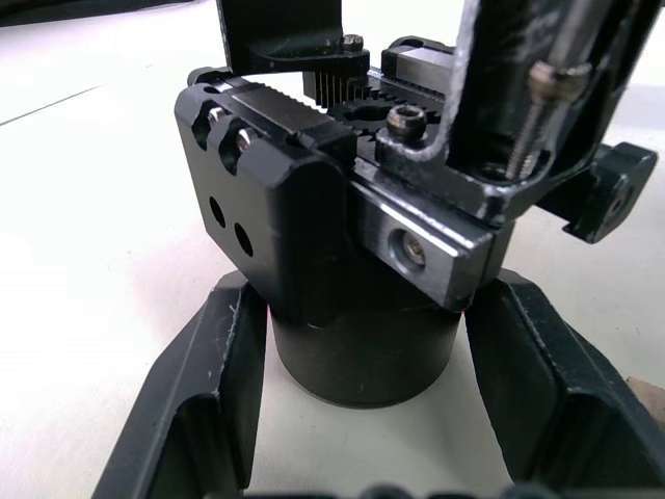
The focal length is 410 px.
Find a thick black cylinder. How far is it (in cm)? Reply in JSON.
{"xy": [375, 358], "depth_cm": 8.1}
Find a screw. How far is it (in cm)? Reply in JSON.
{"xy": [407, 120], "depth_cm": 5.8}
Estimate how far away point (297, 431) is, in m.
0.090
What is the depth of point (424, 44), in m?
0.083
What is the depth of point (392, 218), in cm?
5.6
